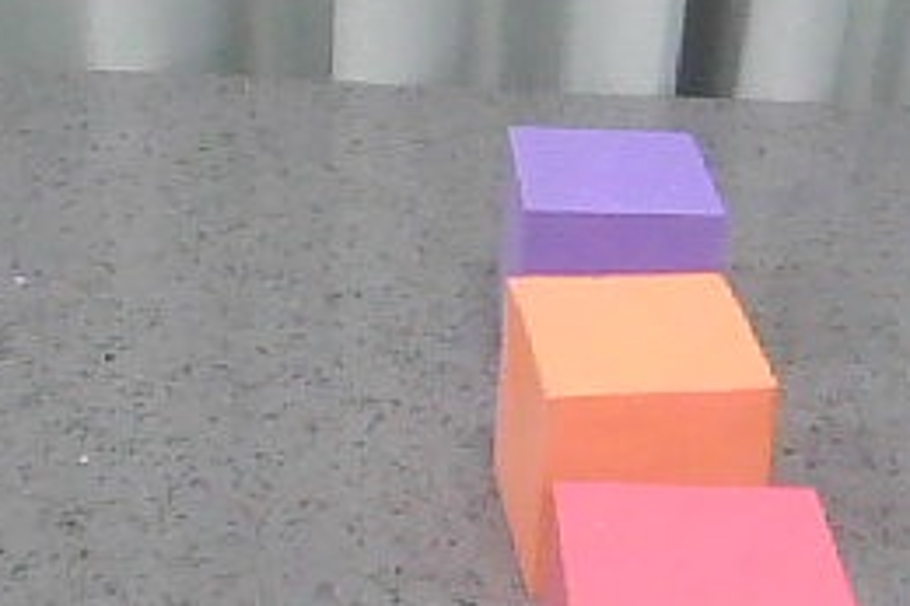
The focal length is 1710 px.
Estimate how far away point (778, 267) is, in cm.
60.8
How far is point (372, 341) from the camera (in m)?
0.53
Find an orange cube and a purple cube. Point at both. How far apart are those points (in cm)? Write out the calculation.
Orange cube: pixel (635, 376), depth ≈ 41.4 cm
Purple cube: pixel (614, 201), depth ≈ 50.4 cm
Offset across the image ≈ 5.3 cm
Depth offset = 50.4 − 41.4 = 9.0 cm
Distance = √(offset across the image² + depth offset²) = √(5.3² + 9.0²) = 10.4 cm
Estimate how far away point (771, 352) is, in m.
0.56
